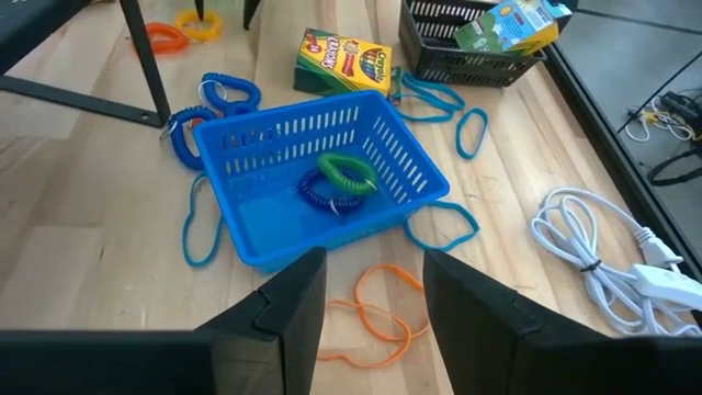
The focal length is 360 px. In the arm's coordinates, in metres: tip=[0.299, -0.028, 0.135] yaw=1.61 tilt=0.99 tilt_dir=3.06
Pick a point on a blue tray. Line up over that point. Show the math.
Blue tray: at (274, 229)
Spot straight below the gripper: (321, 360)
Offset right in the image ≈ -0.040 m
Offset up in the image ≈ 0.091 m
Image right, in the arm's axes = (cos(yaw), sin(yaw)) = (cos(1.61), sin(1.61)) = (-0.039, 0.999)
Image up, in the arm's axes = (-sin(yaw), cos(yaw)) = (-0.999, -0.039)
Move = offset right × image right + offset up × image up = -0.040 × (-0.039, 0.999) + 0.091 × (-0.999, -0.039) = (-0.089, -0.044) m
Goal = tip + move = (0.299, -0.028) + (-0.089, -0.044) = (0.210, -0.072) m
Length of the move = √((-0.089)² + (-0.044)²) = 0.099 m
Lined up to begin with (within 0.02 m)? 0.099 ≥ 0.02, so no
